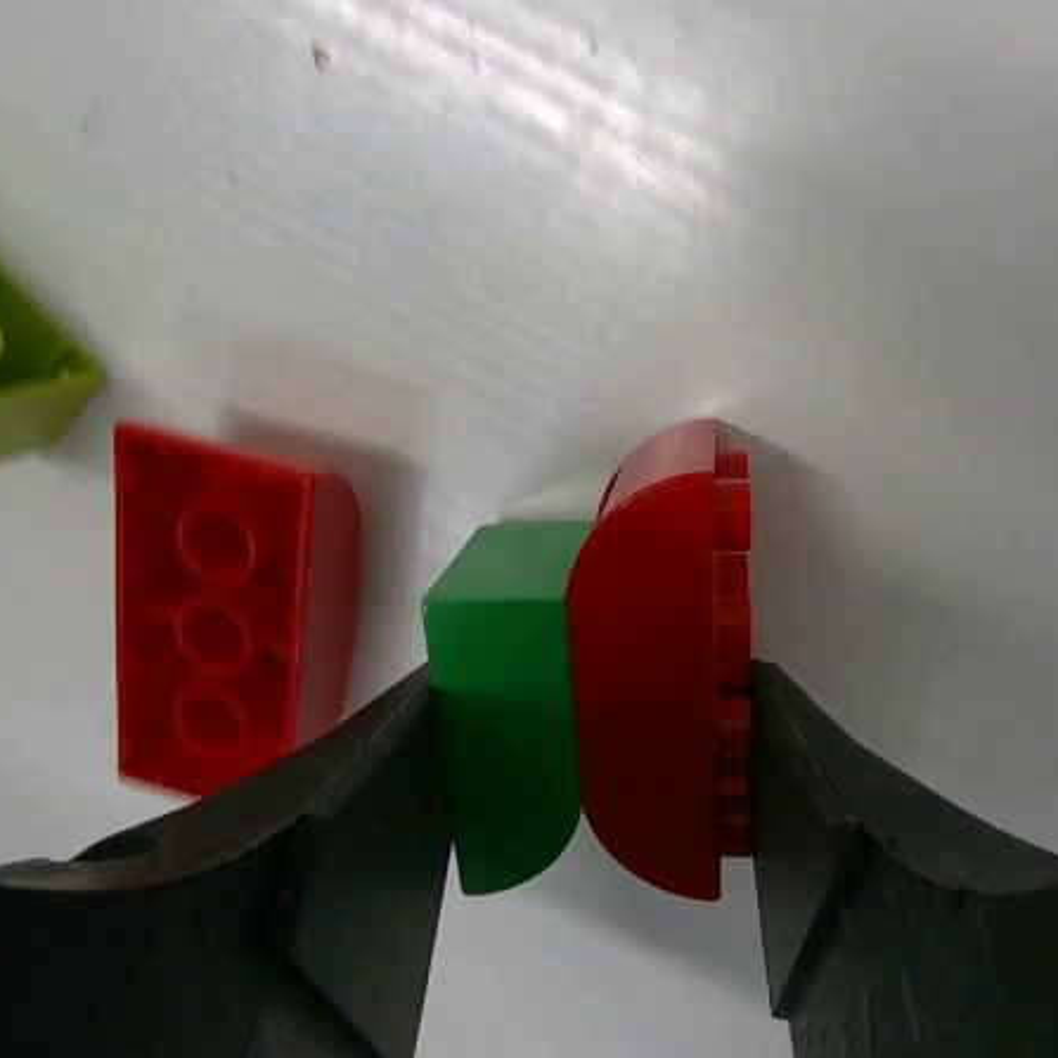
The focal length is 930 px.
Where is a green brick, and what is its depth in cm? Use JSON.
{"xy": [505, 713], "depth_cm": 12.5}
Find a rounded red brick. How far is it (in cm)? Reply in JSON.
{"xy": [654, 687], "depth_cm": 12.2}
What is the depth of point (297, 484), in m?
0.131
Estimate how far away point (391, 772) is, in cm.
10.3
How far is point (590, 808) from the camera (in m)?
0.130
